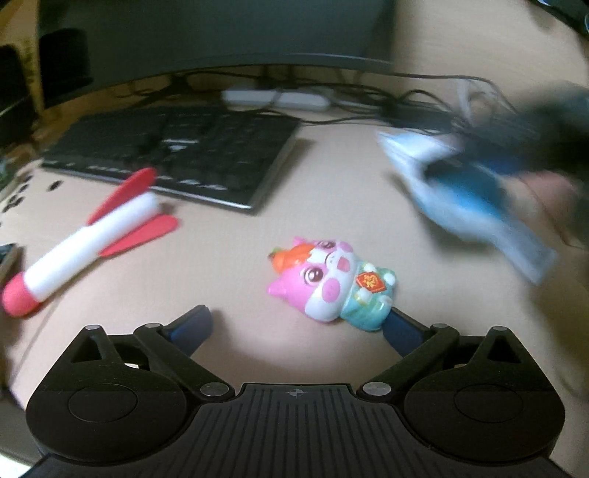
Prompt: Straight-line distance, point (436,439) to point (177,200)?
[a] 24 centimeters
[b] 51 centimeters
[c] 106 centimeters
Response: [a] 24 centimeters

Prompt: Straight-line distance, point (191,119) to point (429,453)?
[a] 48 centimeters
[b] 72 centimeters
[c] 32 centimeters
Response: [c] 32 centimeters

Prompt: Straight-line distance, point (213,291) to point (171,203)?
[a] 16 centimeters
[b] 24 centimeters
[c] 11 centimeters
[d] 35 centimeters
Response: [c] 11 centimeters

Prompt: Pick the farther one: point (95,272) or point (171,203).
[a] point (95,272)
[b] point (171,203)
Response: [b] point (171,203)

Prompt: What depth would a depth sensor at the camera report for point (213,291)?
[a] 31 centimeters
[b] 16 centimeters
[c] 9 centimeters
Response: [b] 16 centimeters

Prompt: What's the depth of point (436,439) in this frame? Round it.
Response: 4 centimeters.

